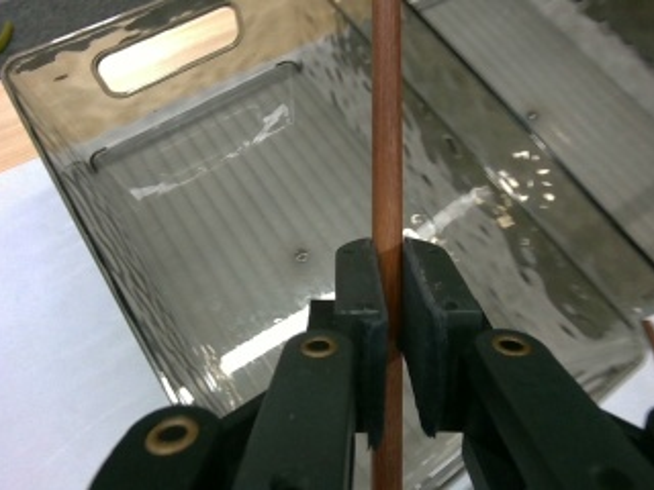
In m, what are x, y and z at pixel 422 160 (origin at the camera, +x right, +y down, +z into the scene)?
(0.050, -0.045, 0.231)

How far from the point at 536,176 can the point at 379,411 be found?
6.51 inches

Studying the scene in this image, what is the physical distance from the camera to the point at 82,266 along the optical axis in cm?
25.2

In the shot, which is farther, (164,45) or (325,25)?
(325,25)

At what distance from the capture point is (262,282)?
0.245 metres

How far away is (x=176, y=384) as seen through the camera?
166mm

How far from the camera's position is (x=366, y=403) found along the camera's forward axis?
7.5 centimetres

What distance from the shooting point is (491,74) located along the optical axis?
30.6 cm

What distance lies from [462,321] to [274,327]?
0.568 ft

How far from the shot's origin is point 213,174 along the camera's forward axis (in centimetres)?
27.2

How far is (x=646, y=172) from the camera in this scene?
10.81 inches

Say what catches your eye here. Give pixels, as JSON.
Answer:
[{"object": "brown chopstick", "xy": [385, 123]}]

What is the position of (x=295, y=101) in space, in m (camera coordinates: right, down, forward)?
(-0.021, -0.096, 0.294)

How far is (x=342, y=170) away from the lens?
0.274 m

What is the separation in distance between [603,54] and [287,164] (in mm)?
239

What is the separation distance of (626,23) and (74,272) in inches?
14.92

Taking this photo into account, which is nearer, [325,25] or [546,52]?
[325,25]

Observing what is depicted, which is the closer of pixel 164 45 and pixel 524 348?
pixel 524 348
